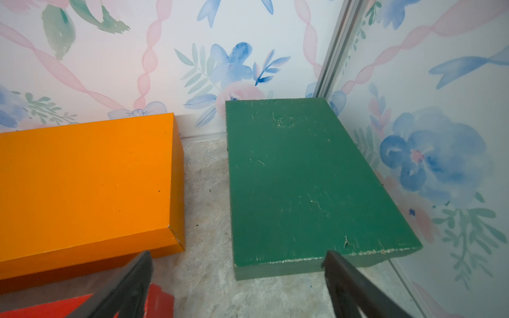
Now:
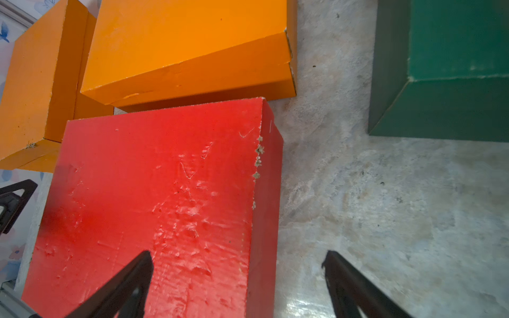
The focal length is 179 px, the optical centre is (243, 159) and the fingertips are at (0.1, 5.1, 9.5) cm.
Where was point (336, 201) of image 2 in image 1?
out of view
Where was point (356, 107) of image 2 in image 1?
[227, 257]
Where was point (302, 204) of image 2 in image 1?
out of view
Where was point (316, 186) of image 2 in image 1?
out of view
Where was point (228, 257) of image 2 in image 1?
out of view
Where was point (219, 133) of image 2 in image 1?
out of view
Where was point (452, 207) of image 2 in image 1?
out of view
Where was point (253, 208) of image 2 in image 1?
out of view
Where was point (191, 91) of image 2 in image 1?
[75, 263]
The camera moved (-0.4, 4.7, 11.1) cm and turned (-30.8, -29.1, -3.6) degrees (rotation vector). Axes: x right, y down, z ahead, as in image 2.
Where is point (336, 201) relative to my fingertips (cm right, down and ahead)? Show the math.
Match in image 1: out of view, so can't triangulate
Depth by eye ≈ 22.5 cm
Right of the camera ≈ 11.8 cm
Down from the camera ≈ 5.0 cm
Offset = (right, down, depth) − fingertips = (11.8, 5.0, 22.5) − (0.1, 5.1, 9.5) = (11.7, -0.1, 13.0) cm
If I closed now, would that point be between the fingertips? no
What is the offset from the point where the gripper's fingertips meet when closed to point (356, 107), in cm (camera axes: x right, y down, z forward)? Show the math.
Match in image 1: (227, 257)
Lens distortion: small, but non-square pixels can throw off triangulation
Depth by eye ≈ 23.5 cm
Right of the camera ≈ 15.0 cm
Down from the camera ≈ -6.4 cm
Offset = (right, down, depth) − fingertips = (15.0, -6.4, 23.5) − (0.1, 5.1, 9.5) = (14.9, -11.5, 14.0) cm
If I closed now, would that point be between the fingertips? no
